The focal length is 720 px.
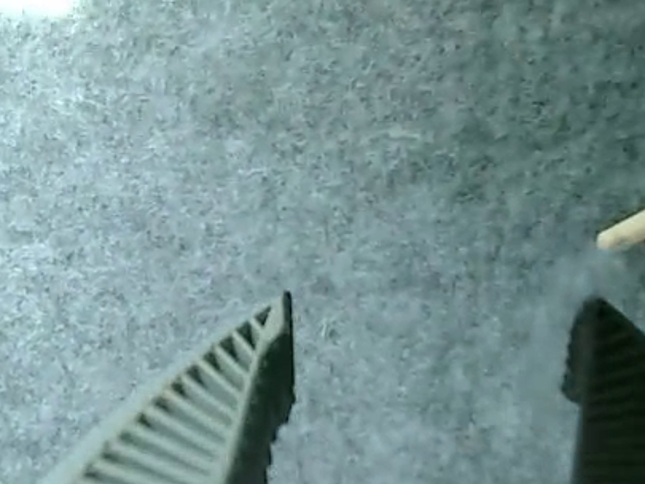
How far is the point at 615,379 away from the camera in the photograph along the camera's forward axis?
0.104 meters

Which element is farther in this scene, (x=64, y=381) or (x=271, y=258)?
(x=64, y=381)

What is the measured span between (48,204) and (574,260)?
14.0cm

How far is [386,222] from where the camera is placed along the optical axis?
0.576 feet

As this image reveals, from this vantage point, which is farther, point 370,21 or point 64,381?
point 64,381

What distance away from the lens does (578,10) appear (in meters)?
0.156

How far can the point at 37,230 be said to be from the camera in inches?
8.07

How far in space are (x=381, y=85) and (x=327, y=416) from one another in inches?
3.36

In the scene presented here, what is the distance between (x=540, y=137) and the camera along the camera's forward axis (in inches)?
6.42

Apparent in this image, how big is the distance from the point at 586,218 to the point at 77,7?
141mm

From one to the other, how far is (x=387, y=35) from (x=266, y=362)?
9.1 centimetres

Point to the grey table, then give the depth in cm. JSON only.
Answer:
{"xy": [402, 54], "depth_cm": 16.9}

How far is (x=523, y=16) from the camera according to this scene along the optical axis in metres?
0.160

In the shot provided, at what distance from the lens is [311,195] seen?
180mm

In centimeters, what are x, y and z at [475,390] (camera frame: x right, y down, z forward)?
(3.7, 3.6, 17.6)

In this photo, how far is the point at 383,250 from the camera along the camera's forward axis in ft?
0.581

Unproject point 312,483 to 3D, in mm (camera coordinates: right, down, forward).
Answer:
(-2, 63, 192)
